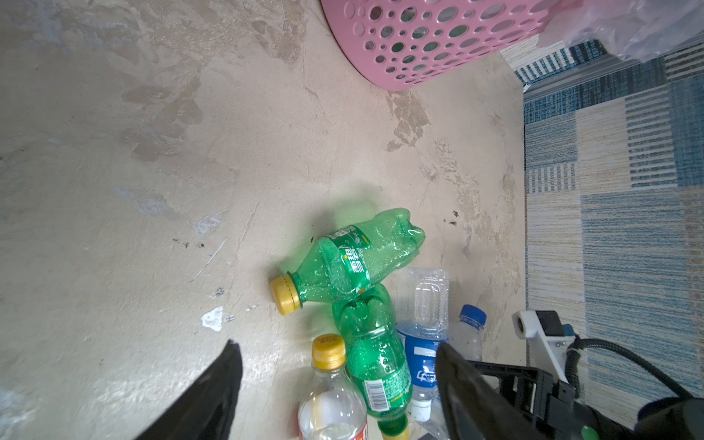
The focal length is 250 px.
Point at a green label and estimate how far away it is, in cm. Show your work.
Position in the image: (348, 239)
Edges: (342, 228), (370, 279)
Span in pixels = sqrt((370 - 342)^2 + (279 - 228)^2) = 58 px
Physical span: about 5.0 cm
Distance = focal length * physical span / span in pixels = 250 * 5.0 / 58 = 21.6 cm
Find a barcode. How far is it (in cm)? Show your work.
Position in the image: (372, 385)
Edges: (372, 380), (380, 411)
Span in pixels = sqrt((380 - 372)^2 + (411 - 380)^2) = 32 px
Physical span: about 3.0 cm
Distance = focal length * physical span / span in pixels = 250 * 3.0 / 32 = 23.4 cm
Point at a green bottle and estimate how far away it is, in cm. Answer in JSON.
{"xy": [365, 316], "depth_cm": 22.7}
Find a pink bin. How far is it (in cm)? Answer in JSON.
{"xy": [402, 40], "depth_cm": 24.1}
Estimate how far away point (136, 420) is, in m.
0.165
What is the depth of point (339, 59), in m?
0.287
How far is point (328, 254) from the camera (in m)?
0.219
